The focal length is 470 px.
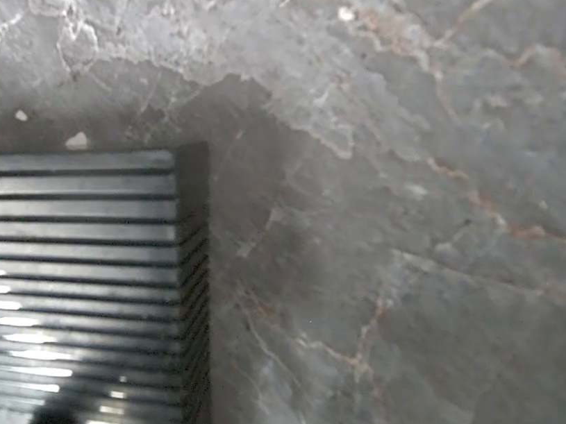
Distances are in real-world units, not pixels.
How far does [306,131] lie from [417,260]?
0.034 meters

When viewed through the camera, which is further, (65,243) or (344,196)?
(344,196)

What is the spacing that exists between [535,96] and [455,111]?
13mm

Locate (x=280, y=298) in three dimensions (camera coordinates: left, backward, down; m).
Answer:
(0.002, -0.110, 0.018)

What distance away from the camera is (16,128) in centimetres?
10.4

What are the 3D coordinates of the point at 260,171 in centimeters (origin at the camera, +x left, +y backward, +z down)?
(0.6, -10.5, -0.8)

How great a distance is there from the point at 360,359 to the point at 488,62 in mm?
62

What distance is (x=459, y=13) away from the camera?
10.0 cm

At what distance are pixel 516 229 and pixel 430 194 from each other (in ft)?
0.053

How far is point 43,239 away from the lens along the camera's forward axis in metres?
0.081

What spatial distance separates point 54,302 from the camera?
3.25 inches

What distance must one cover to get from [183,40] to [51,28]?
0.108ft

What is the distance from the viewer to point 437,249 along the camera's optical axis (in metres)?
0.107

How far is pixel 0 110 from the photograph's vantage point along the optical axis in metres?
0.103

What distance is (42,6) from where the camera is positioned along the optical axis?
0.099m

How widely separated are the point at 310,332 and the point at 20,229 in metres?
0.066

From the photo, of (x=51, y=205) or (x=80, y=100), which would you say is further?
(x=80, y=100)

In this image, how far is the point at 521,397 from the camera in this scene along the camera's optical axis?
4.40 inches

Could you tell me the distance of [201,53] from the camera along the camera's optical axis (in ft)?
0.332

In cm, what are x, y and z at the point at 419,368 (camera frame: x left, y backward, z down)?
(-2.6, -11.1, 3.1)
